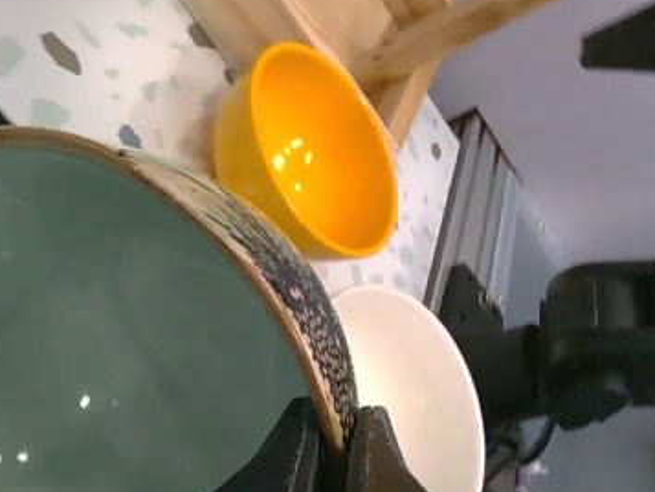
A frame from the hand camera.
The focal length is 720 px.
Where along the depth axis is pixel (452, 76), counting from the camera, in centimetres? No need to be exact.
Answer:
67 centimeters.
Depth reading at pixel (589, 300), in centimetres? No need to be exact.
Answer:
41 centimeters.
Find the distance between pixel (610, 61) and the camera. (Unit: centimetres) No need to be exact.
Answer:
23 centimeters.
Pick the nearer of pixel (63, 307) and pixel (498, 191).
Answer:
Pixel (63, 307).
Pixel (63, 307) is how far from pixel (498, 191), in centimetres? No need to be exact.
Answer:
54 centimeters.
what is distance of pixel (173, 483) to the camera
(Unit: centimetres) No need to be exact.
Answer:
18 centimeters.
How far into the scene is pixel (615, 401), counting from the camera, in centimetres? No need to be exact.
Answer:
39 centimeters.
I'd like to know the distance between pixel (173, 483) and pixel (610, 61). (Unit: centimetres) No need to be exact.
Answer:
19 centimeters.
